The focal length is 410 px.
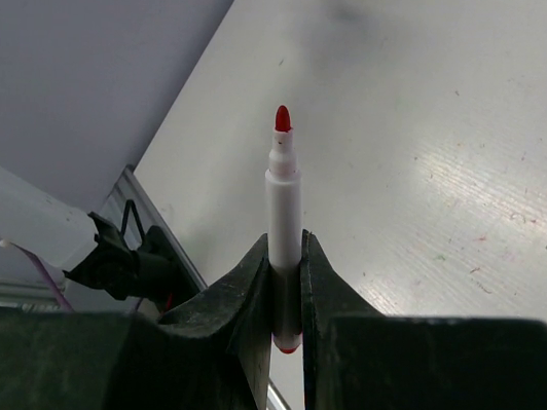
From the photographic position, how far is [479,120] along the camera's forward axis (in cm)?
36.1

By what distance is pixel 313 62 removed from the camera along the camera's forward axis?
1.759 feet

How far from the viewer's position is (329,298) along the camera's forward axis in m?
0.09

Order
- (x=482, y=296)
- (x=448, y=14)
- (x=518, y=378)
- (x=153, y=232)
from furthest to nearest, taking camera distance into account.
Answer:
1. (x=153, y=232)
2. (x=448, y=14)
3. (x=482, y=296)
4. (x=518, y=378)

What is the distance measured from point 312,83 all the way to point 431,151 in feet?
0.67

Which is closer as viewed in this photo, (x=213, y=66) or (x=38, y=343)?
(x=38, y=343)

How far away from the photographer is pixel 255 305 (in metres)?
0.08

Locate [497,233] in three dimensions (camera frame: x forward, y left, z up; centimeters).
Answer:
(32.6, -18.8, -2.4)

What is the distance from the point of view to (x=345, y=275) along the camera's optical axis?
41.5 centimetres

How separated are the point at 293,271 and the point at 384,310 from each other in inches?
11.96

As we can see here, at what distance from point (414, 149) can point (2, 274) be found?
776mm

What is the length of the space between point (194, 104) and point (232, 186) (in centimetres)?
21.6

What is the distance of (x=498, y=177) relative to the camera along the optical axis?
33.7cm

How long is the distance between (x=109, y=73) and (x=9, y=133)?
0.18 metres

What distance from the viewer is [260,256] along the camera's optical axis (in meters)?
0.12

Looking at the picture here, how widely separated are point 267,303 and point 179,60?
74.9 centimetres

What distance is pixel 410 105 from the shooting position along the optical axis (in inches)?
16.38

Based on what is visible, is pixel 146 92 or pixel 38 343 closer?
pixel 38 343

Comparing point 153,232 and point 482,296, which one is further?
point 153,232

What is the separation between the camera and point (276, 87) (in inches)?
22.61

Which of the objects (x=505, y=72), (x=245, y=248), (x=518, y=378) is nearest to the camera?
(x=518, y=378)

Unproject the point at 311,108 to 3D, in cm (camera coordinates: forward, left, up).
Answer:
(51.5, -4.9, 12.5)

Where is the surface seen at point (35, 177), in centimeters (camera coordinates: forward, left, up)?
(73.1, 41.5, 4.9)
